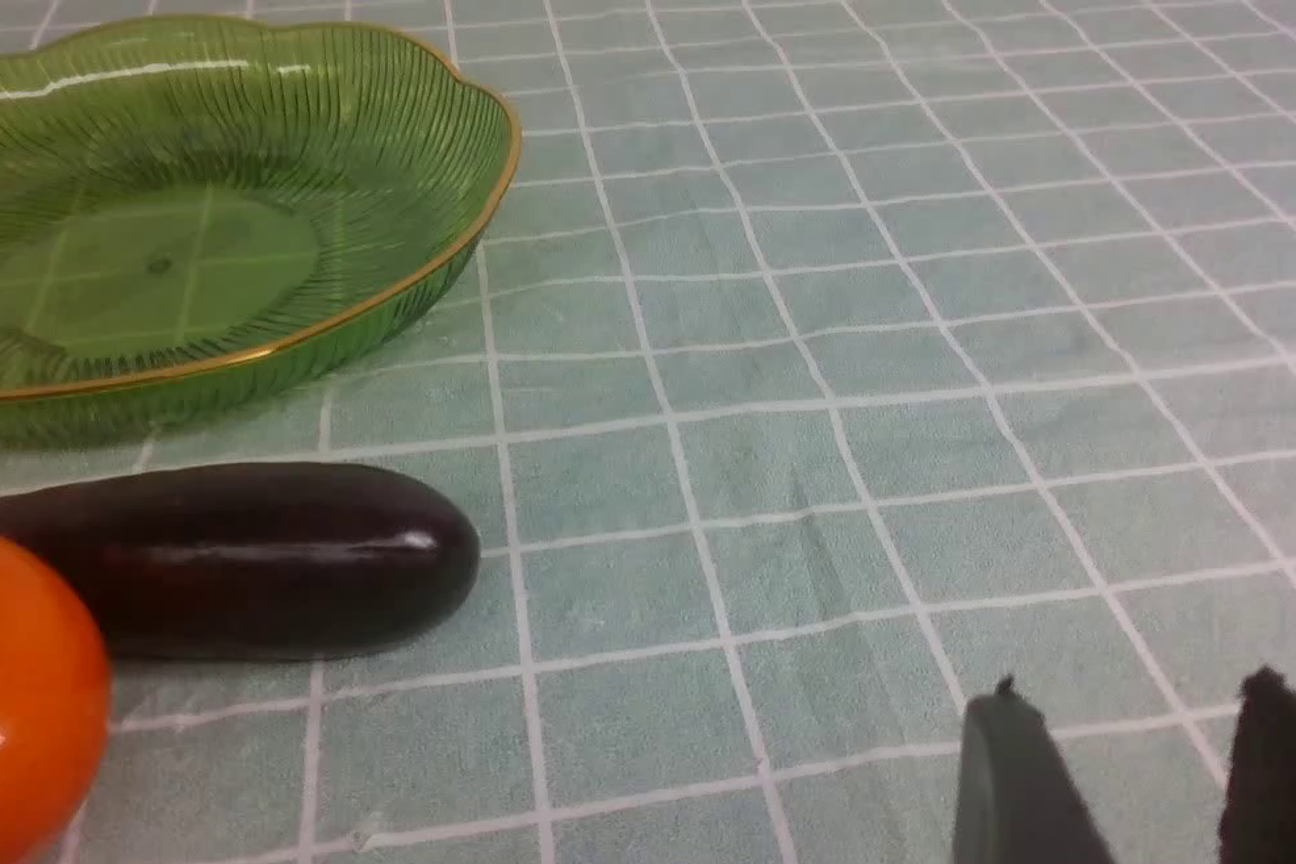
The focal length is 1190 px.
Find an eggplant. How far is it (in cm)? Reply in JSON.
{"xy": [229, 560], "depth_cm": 26.0}
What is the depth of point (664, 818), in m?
0.25
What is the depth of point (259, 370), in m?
0.32
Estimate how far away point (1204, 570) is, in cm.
30.6
